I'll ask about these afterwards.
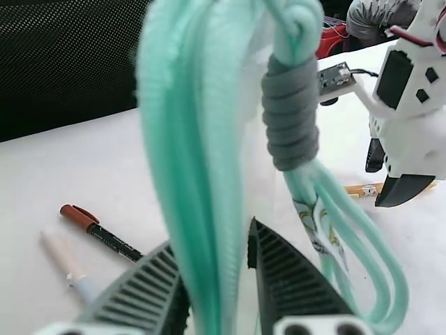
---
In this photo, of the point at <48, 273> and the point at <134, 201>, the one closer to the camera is the point at <48, 273>.
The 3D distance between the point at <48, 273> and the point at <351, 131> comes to 36.2 cm.
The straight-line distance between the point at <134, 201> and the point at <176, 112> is 26.9 cm.
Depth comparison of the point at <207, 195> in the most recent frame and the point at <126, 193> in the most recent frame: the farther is the point at <126, 193> in the most recent frame.
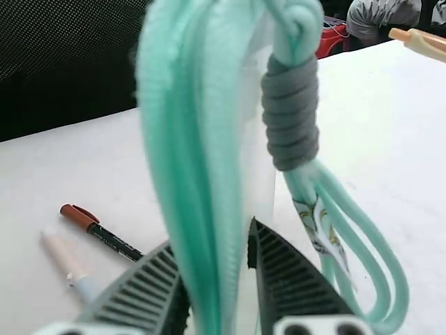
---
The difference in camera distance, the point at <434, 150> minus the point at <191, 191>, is 25.3 cm.
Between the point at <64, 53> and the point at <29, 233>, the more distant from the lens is the point at <64, 53>.
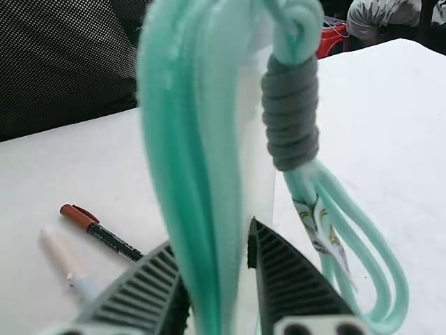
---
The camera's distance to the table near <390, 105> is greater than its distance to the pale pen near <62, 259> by 13.1 cm.
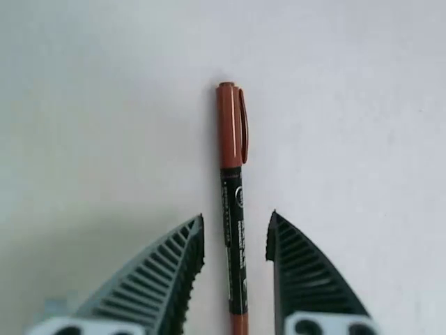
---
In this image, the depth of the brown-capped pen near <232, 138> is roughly 17.1 cm.
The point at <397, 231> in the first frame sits 28.4 cm from the camera.
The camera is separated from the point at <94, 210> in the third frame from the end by 33.3 cm.
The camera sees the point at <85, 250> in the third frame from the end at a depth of 29.7 cm.
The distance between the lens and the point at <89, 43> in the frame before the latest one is 47.6 cm.
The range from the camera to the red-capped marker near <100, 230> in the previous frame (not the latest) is 29.6 cm.
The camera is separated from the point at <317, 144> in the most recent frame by 20.2 cm.
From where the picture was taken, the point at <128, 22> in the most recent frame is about 17.5 cm away.
